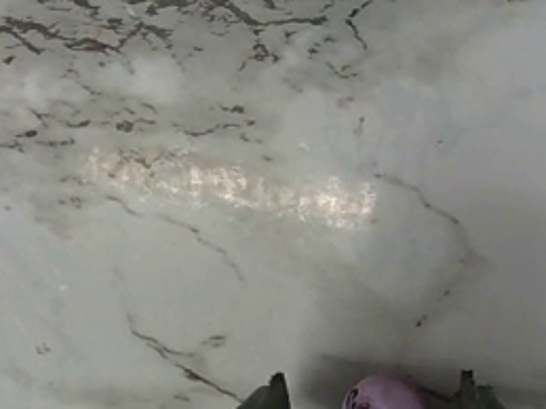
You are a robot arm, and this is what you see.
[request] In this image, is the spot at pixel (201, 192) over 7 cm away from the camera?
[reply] yep
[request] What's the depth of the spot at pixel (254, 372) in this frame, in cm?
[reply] around 16.0 cm
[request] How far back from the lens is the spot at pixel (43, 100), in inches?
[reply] around 6.3 in
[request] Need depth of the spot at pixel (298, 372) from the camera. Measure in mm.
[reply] around 157 mm
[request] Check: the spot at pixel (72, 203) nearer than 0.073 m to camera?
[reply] nope
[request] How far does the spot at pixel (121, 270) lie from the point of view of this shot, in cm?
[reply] around 16.4 cm
